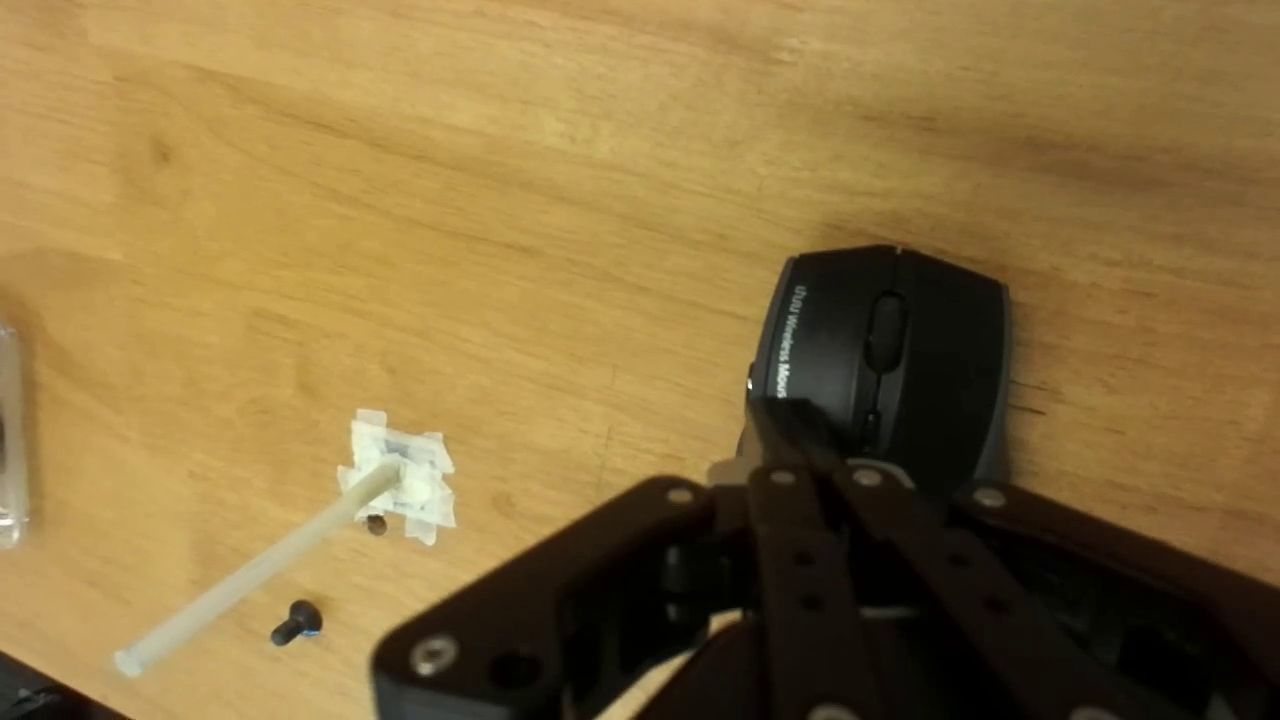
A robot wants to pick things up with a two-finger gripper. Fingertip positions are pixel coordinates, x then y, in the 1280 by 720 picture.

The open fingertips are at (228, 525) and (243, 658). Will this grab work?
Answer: Yes

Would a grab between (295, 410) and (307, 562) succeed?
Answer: No

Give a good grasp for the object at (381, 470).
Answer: [[192, 565], [273, 600]]

